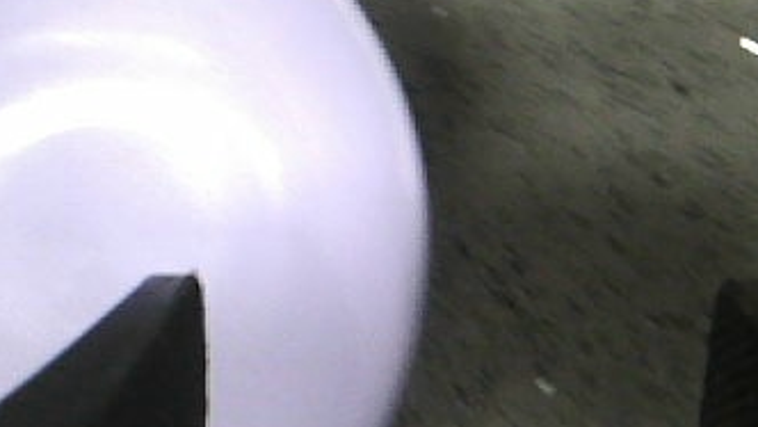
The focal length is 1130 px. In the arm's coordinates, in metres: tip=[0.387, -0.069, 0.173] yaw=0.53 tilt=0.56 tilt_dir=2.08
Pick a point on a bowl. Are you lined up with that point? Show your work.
Bowl: pixel (46, 74)
Where the gripper would land: (446, 332)
Gap right in the picture ~ -0.081 m
Gap up in the picture ~ 0.050 m
Picture right, in the arm's axes = (cos(yaw), sin(yaw)) = (cos(0.53), sin(0.53)) = (0.863, 0.506)
Picture up, in the arm's axes = (-sin(yaw), cos(yaw)) = (-0.506, 0.863)
Move = gap right * picture right + gap up * picture up = -0.081 * (0.863, 0.506) + 0.050 * (-0.506, 0.863) = (-0.095, 0.002) m
Target = tip + move = (0.387, -0.069) + (-0.095, 0.002) = (0.292, -0.067) m
Length of the move = sqrt((-0.095)**2 + 0.002**2) = 0.095 m
Lined up (within 0.02 m)? 0.095 >= 0.02, so no
